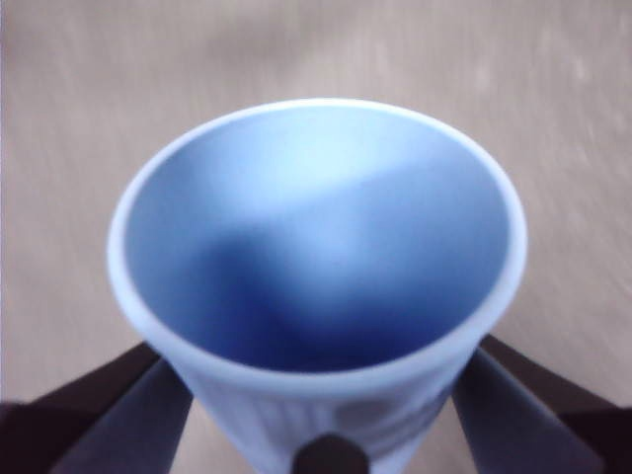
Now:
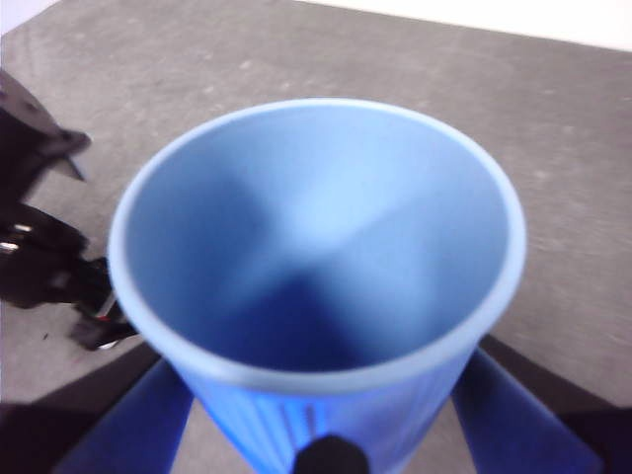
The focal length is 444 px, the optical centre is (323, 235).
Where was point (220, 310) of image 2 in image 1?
moved
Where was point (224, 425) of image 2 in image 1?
moved
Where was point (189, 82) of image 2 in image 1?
out of view
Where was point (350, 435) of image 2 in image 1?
moved
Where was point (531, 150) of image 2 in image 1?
[576, 25]
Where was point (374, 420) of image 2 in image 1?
moved
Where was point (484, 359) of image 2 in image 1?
on the gripper
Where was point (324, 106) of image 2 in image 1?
moved
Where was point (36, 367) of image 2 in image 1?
out of view
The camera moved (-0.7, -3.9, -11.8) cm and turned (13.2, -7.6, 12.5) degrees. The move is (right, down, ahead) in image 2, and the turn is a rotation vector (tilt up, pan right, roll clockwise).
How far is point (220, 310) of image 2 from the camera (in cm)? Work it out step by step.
In image 1: it moved, so can't triangulate
Depth by eye: about 12.0 cm
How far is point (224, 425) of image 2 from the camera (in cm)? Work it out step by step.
In image 1: it moved, so can't triangulate
Depth by eye: about 8.5 cm
